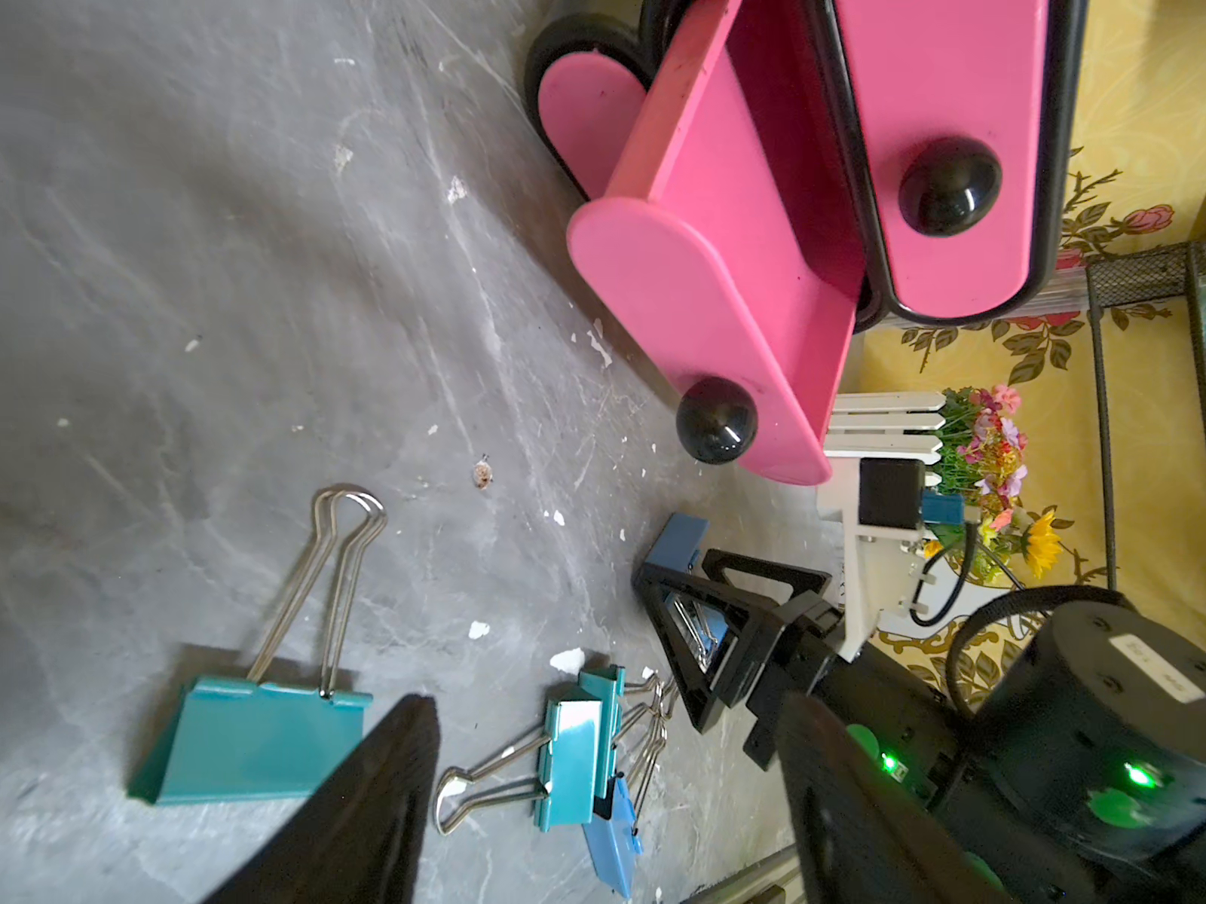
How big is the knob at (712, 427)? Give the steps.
Physical size ≈ 2.9 cm
Endpoints: (697, 459), (735, 383)
Apparent size = sqrt((735 - 697)^2 + (459 - 383)^2) = 85 px
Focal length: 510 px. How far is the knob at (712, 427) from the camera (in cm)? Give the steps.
Depth = focal length * physical size / apparent size = 510 * 2.9 / 85 = 17.4 cm
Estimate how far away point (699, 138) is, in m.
0.199
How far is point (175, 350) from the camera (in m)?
0.128
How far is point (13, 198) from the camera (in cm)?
10.7
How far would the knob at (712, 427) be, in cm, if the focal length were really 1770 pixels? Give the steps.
Depth = focal length * physical size / apparent size = 1770 * 2.9 / 85 = 60.4 cm
